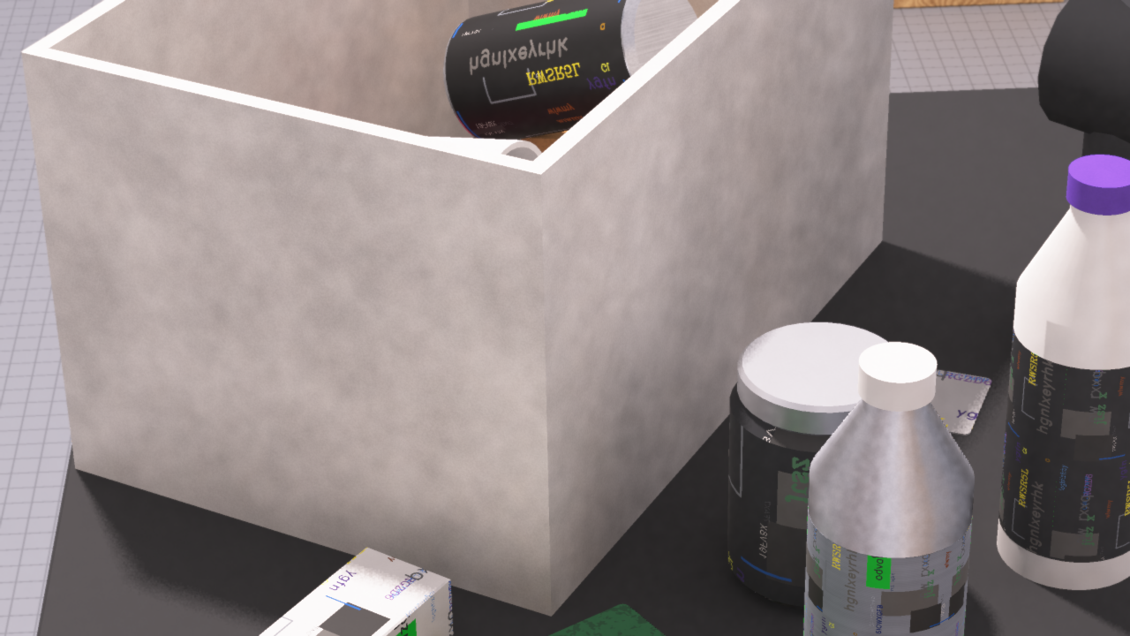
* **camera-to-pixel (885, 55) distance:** 5 feet
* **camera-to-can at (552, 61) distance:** 4 feet
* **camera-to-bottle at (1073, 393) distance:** 4 feet
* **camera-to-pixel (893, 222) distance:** 5 feet
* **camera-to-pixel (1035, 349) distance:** 4 feet
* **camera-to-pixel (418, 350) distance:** 4 feet
